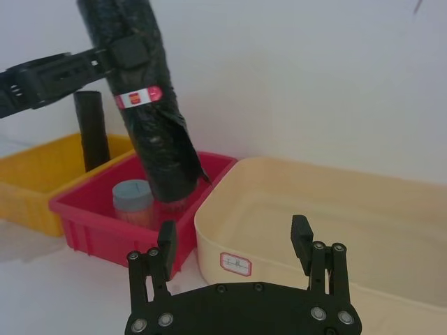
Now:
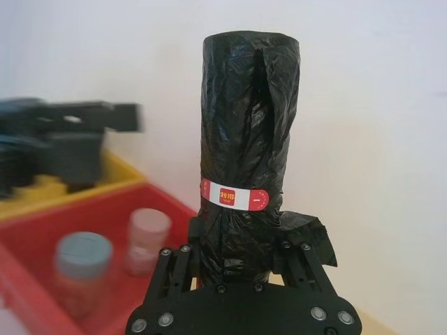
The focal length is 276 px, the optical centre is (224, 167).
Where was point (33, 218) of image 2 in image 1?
[81, 188]
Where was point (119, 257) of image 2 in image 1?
[156, 204]
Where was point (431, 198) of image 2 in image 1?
[379, 59]
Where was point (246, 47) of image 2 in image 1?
moved
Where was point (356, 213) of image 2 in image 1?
[328, 96]
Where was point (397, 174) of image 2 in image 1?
[349, 51]
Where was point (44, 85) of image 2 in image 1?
hidden
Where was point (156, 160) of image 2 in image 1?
hidden
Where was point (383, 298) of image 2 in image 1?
[370, 154]
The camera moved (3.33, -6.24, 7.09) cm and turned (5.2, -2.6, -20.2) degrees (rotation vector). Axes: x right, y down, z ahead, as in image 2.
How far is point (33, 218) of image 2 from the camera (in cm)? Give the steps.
In image 1: (81, 188)
Lens distortion: small
Corrected for the turn = (81, 188) rotated by (-5.2, 2.6, 20.2) degrees = (93, 164)
Disparity in x = 93 - 33 = 60 px
Pixels from centre = 93 - 224 = -131 px
Depth = (focal length * move right - pixels from centre * move ahead) / disparity = (276 * 3.33 - (-131) * 7.09) / 60 = (919.08 - (-928.79)) / 60 = 1847.87 / 60 = 30.8 cm
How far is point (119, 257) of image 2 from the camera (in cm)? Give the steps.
In image 1: (156, 204)
Lens distortion: small
Corrected for the turn = (156, 204) rotated by (-5.2, 2.6, 20.2) degrees = (155, 205)
Disparity in y = 205 - 257 = -52 px
Pixels from centre = 205 - 167 = 38 px
Depth = (focal length * move down - pixels from centre * move ahead) / disparity = (276 * (-6.24) - 38 * 7.09) / (-52) = (-1722.24 - 269.42) / (-52) = -1991.66 / (-52) = 38.3 cm
